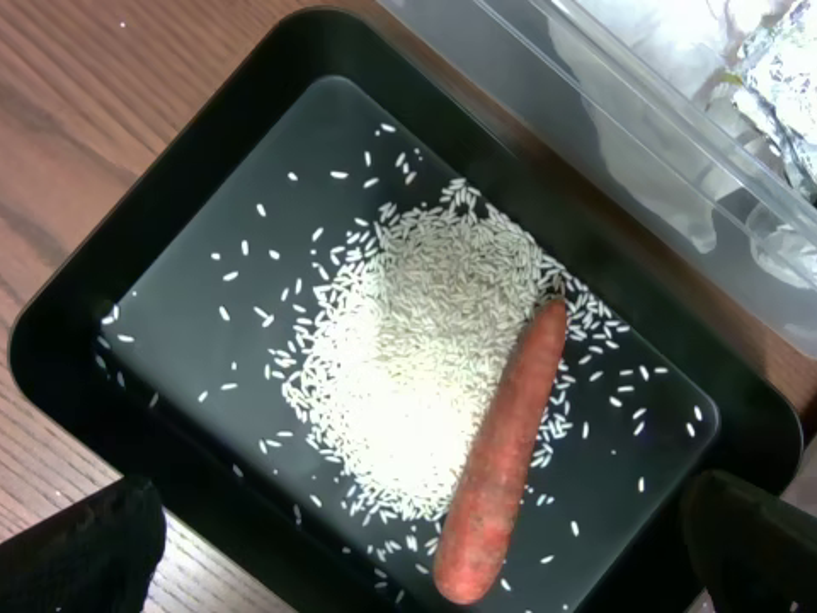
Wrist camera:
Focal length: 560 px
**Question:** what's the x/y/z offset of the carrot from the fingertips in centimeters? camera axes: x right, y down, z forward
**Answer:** [2.3, 6.2, 12.7]

